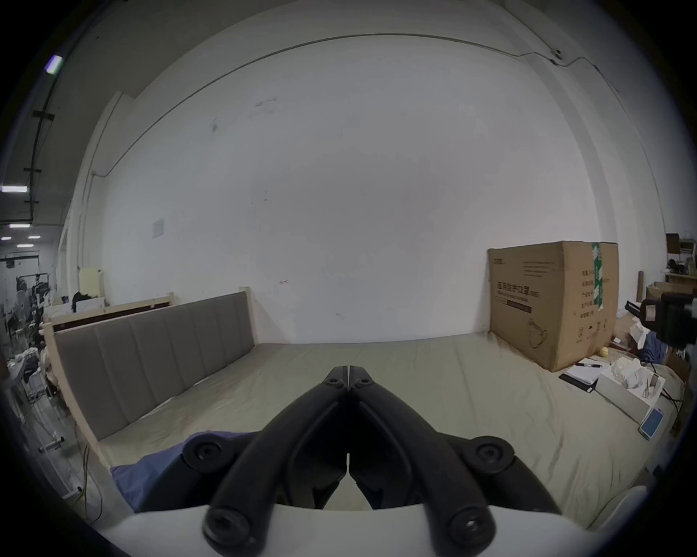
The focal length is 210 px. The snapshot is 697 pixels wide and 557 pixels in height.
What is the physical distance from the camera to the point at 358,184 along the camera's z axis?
1.130 meters

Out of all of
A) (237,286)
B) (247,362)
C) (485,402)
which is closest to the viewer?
(485,402)

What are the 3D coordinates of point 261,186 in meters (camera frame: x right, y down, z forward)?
(-0.583, -0.624, 1.214)

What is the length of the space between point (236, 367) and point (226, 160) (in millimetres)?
1470

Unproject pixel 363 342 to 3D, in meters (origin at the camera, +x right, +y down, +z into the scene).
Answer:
(0.087, 0.380, 1.197)

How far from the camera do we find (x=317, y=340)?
1227 mm

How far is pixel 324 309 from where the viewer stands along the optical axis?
1208 mm

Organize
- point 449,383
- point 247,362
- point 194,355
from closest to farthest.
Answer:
point 449,383, point 194,355, point 247,362

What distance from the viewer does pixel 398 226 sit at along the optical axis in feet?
3.663

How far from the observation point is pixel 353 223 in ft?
3.772

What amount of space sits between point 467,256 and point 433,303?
1.121 ft

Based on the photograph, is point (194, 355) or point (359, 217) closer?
point (194, 355)

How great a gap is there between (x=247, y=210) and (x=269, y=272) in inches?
18.13

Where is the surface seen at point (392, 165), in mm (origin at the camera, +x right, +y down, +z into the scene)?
(261, -676, 1093)

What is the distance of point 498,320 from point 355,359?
0.838 meters

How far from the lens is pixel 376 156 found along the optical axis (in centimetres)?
110.1

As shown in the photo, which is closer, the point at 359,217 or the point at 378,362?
the point at 378,362

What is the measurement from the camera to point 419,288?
1.125 meters

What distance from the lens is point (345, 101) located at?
43.09 inches

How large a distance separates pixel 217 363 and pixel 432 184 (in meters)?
1.528

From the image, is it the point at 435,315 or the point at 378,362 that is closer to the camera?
the point at 378,362

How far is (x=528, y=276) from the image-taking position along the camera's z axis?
2.232 ft

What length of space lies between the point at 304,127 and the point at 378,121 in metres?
0.508
